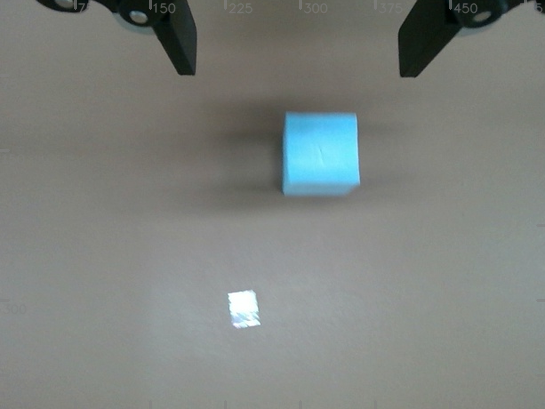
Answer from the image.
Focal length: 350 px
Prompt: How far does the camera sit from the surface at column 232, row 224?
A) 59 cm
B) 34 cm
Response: B)

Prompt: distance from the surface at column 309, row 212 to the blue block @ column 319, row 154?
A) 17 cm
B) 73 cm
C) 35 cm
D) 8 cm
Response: D)

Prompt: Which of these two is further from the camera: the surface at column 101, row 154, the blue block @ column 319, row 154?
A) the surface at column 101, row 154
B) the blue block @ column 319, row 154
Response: A)

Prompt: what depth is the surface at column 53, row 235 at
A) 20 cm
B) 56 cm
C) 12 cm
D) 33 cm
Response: D)

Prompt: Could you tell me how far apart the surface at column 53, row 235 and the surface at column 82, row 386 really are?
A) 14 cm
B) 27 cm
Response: A)

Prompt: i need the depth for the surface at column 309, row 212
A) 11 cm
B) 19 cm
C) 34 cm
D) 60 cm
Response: C)

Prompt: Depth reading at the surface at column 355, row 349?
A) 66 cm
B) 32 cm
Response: B)

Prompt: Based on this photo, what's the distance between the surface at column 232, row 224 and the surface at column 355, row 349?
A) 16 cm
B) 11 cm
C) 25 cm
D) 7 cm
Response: A)

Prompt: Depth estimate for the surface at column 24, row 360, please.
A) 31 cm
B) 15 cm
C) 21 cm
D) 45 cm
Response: A)

